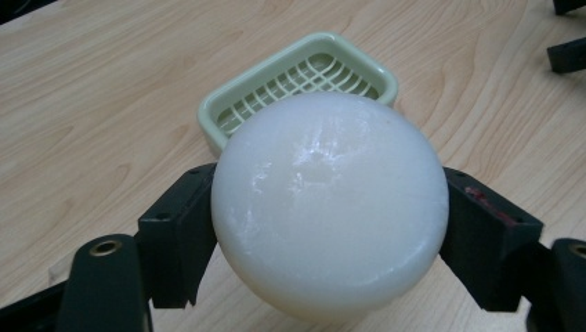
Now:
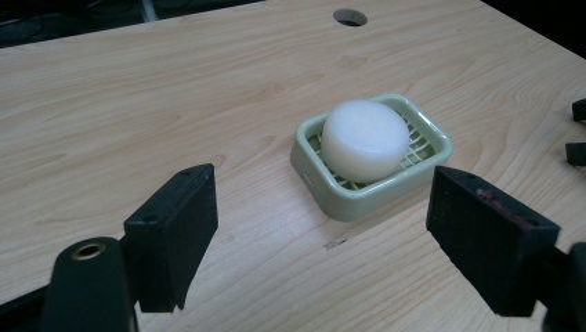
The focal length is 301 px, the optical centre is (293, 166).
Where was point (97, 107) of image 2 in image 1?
out of view
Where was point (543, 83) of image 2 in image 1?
out of view
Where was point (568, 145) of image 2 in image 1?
[550, 50]
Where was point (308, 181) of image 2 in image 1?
hidden
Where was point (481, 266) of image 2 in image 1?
on the gripper
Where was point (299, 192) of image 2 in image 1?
hidden
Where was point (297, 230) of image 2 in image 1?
hidden
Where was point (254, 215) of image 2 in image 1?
hidden
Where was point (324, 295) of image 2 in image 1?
[263, 314]
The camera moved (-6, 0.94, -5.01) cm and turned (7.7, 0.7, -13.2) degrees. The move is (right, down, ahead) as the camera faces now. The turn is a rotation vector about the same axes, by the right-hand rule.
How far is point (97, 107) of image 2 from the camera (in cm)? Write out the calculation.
In image 1: out of view, so can't triangulate
Depth by eye: about 28.2 cm
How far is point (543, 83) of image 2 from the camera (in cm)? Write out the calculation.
In image 1: out of view, so can't triangulate
Depth by eye: about 37.5 cm
